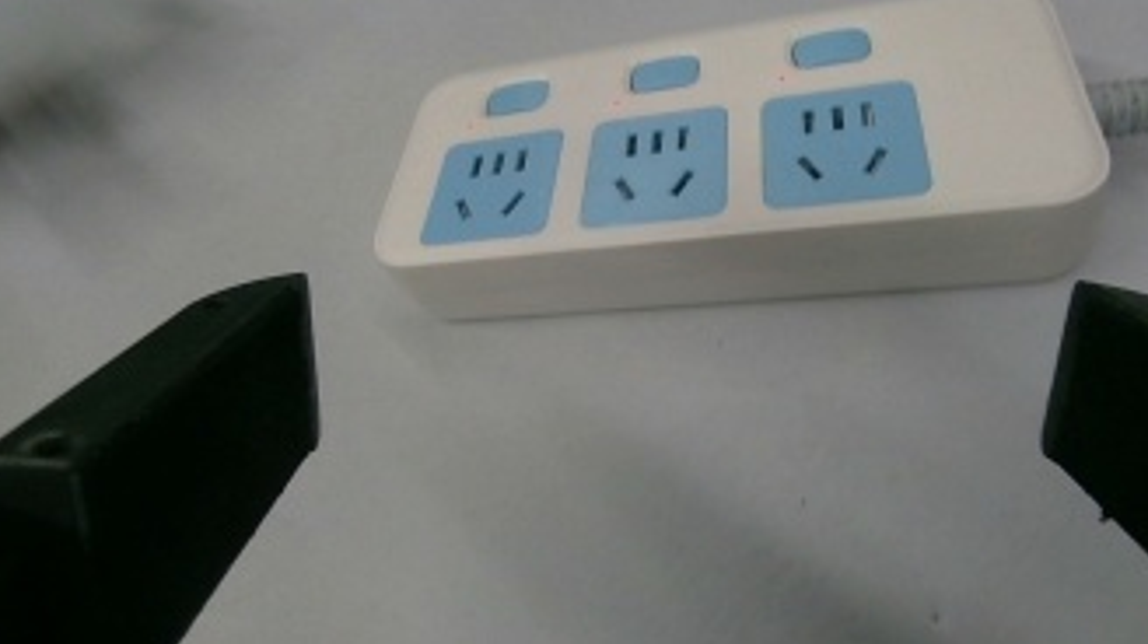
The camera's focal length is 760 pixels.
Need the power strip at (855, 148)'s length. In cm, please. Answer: 16.5 cm
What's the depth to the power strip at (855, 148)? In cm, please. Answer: 16.5 cm
